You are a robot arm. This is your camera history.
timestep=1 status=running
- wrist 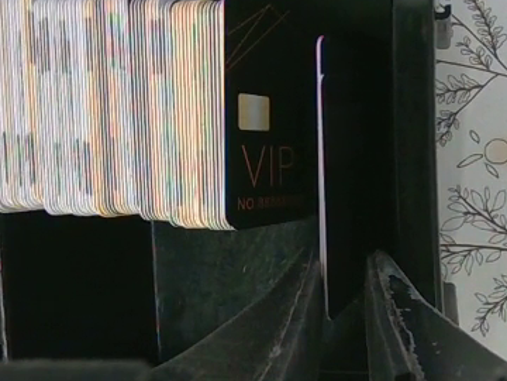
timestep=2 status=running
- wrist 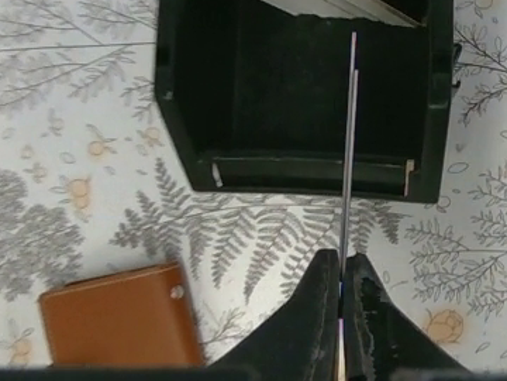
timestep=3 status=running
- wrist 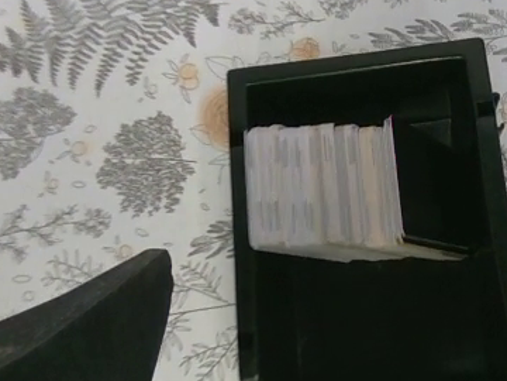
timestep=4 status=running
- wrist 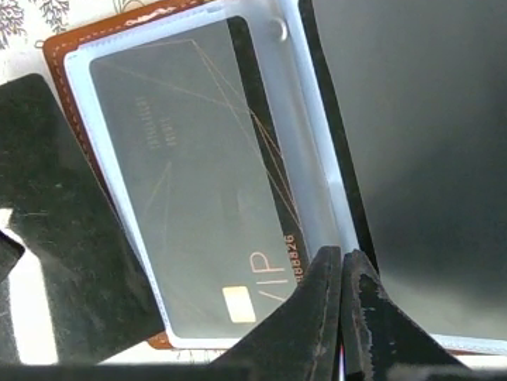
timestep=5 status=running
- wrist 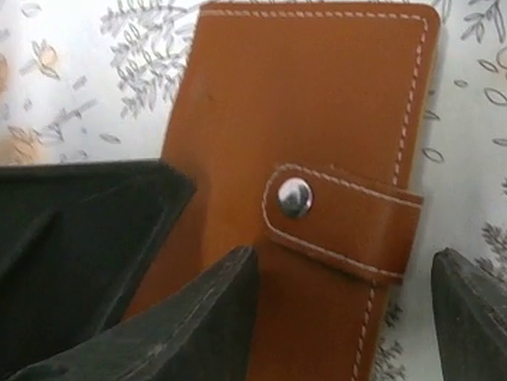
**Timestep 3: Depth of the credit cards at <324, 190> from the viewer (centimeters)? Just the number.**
26.2

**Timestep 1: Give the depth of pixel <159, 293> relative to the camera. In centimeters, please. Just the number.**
24.0

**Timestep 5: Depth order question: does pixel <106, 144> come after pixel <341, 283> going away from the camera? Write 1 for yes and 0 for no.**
1

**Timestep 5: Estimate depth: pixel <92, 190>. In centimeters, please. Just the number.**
14.6

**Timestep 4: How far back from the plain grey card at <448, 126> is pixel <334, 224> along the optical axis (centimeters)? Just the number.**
3.0

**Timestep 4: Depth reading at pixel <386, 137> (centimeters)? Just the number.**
13.6

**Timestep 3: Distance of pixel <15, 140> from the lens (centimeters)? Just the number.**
40.2

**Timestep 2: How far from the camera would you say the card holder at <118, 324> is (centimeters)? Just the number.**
33.4

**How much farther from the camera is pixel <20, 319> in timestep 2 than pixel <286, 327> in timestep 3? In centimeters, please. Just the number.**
5.4

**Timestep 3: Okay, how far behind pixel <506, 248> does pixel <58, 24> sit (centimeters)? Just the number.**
17.3

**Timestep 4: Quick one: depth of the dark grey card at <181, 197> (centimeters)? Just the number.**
17.3

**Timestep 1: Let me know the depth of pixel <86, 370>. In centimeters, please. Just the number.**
3.6

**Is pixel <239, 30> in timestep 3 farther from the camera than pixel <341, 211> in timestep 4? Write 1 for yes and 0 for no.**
1

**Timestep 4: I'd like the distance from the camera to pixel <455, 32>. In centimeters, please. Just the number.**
11.8

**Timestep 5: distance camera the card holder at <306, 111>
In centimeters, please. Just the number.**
15.5

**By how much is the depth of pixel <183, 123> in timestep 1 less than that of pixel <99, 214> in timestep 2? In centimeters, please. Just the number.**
20.6

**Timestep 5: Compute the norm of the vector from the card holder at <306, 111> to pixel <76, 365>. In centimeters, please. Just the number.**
9.2

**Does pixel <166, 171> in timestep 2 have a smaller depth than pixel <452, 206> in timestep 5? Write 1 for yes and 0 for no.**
0

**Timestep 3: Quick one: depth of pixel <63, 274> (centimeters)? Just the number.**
37.3

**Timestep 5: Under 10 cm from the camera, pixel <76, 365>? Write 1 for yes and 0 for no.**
1

